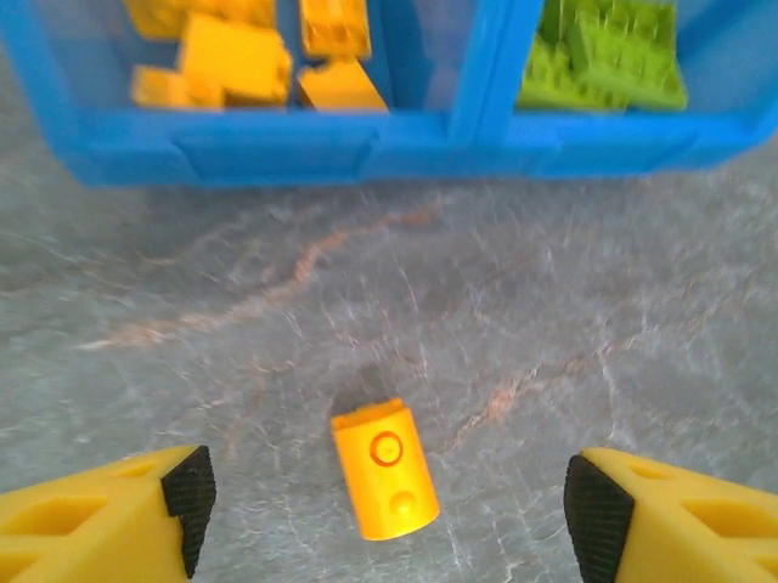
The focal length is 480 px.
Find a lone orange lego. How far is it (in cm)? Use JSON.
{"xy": [384, 469], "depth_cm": 18.2}
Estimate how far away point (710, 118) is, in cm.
22.0
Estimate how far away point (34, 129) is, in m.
0.210
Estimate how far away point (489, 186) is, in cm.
25.3
